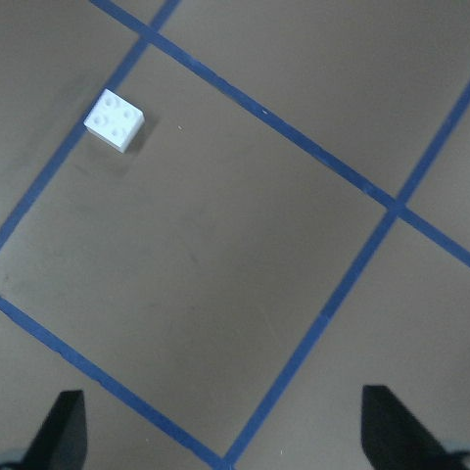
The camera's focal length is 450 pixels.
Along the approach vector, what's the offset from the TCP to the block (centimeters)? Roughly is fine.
roughly 19cm
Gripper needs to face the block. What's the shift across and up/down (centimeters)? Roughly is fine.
left 7cm / up 13cm
